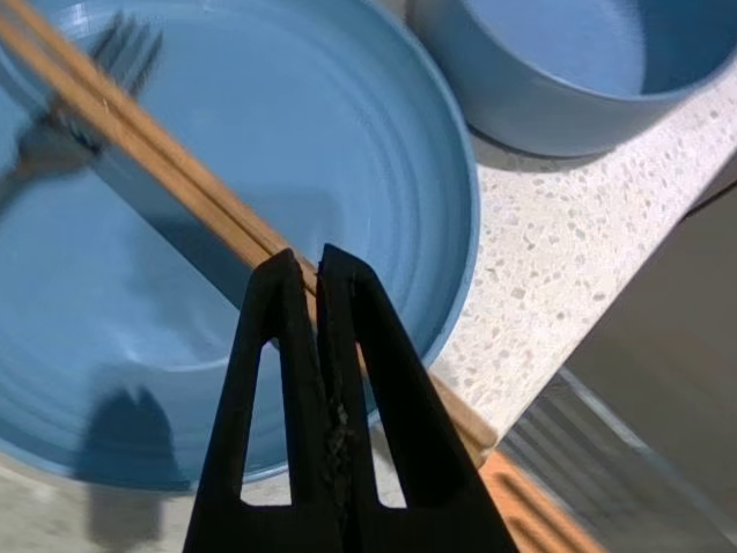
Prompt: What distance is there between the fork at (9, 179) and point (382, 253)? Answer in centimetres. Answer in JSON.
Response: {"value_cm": 13.1}

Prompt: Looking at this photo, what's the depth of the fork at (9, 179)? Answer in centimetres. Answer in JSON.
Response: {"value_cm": 24.2}

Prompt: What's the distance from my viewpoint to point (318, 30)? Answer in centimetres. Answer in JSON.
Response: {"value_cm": 28.6}

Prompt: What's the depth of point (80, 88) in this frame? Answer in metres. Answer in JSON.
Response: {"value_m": 0.240}

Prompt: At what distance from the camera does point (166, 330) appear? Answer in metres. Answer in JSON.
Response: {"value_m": 0.237}

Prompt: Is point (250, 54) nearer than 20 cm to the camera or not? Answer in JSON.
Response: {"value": false}

